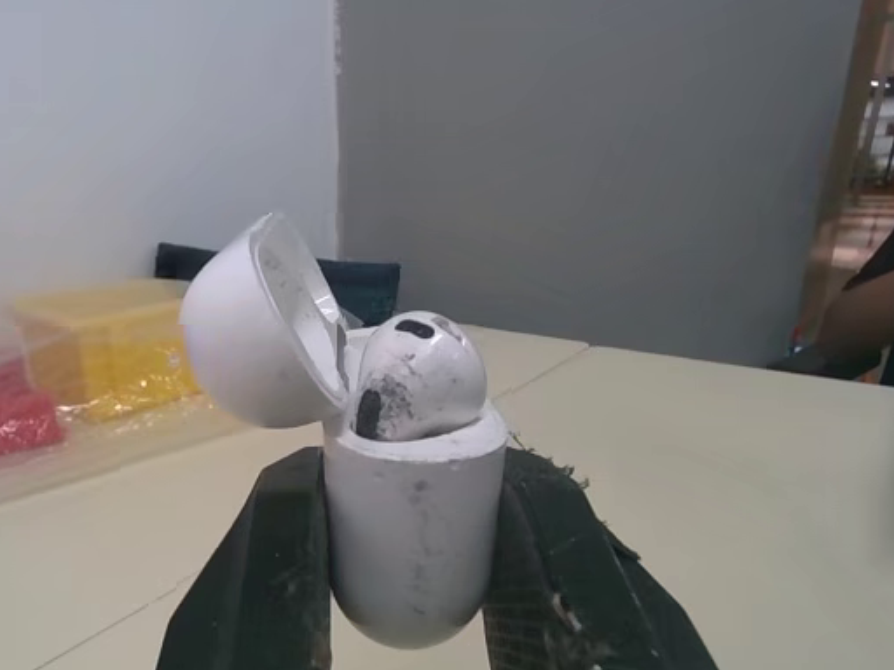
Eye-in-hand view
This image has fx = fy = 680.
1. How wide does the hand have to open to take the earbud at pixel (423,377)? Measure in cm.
About 1.4 cm.
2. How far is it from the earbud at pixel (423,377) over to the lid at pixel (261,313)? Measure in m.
About 0.018 m.
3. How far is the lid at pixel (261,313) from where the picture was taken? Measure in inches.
About 2.7 in.
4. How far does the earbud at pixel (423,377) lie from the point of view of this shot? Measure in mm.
About 70 mm.
